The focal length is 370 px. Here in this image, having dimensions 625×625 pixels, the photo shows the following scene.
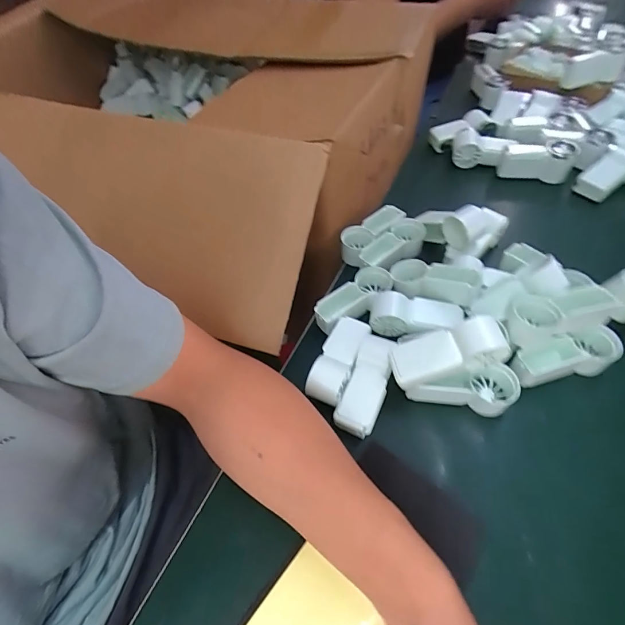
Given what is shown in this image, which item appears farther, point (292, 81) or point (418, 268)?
point (292, 81)

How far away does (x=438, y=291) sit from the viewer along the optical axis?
380 millimetres

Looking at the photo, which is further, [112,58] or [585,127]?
[112,58]

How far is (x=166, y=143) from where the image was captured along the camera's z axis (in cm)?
41.0

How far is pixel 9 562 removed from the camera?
0.861 feet

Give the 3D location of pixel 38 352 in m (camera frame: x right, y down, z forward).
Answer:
(-0.160, 0.024, 0.218)

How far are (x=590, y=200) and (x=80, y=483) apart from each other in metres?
0.668

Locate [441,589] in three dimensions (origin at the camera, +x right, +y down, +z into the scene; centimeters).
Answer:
(7.4, 15.9, 21.3)

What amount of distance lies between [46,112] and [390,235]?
430 mm

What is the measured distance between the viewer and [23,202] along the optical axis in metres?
0.202

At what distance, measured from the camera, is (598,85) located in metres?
0.603

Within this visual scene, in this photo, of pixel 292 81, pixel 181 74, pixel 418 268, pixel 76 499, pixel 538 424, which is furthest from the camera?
pixel 181 74

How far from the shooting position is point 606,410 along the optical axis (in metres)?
0.340

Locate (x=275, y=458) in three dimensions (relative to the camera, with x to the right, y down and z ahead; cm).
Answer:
(-2.7, 10.5, 26.8)

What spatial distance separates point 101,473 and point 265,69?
21.87 inches

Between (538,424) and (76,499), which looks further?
(538,424)

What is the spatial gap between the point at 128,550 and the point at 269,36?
2.494 feet

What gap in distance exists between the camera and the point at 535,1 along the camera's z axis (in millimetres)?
1101

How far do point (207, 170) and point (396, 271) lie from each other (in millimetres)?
237

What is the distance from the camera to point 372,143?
44.0cm

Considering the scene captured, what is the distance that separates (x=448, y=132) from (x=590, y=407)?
43.1 cm

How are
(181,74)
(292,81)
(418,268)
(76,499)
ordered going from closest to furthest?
(76,499) → (418,268) → (292,81) → (181,74)

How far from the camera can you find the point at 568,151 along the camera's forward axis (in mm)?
504
